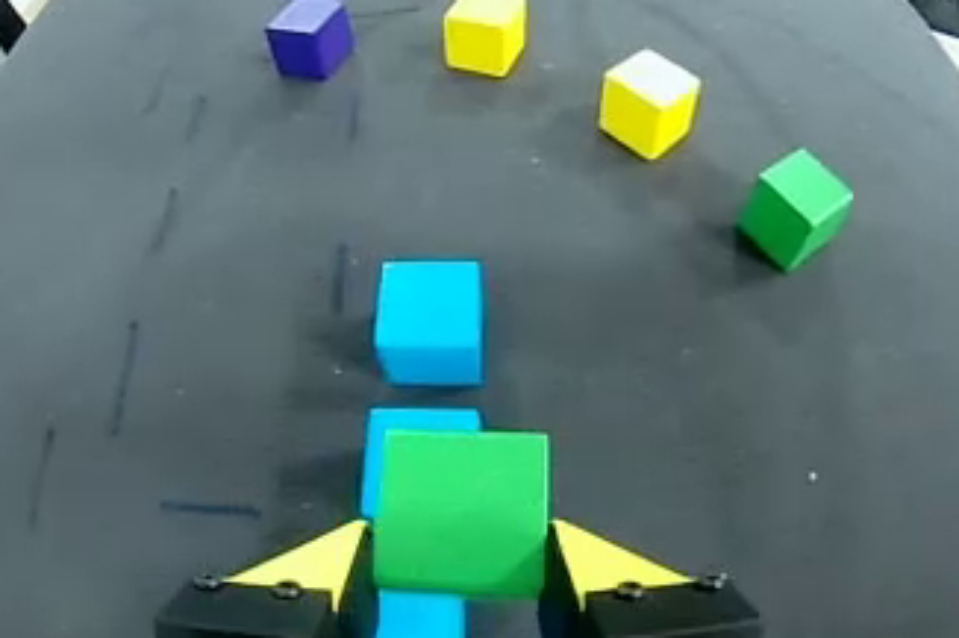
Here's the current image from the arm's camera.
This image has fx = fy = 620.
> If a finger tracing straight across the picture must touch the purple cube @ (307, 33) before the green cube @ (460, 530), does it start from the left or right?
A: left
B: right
A
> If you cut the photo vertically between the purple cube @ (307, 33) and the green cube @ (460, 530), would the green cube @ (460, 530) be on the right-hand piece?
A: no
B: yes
B
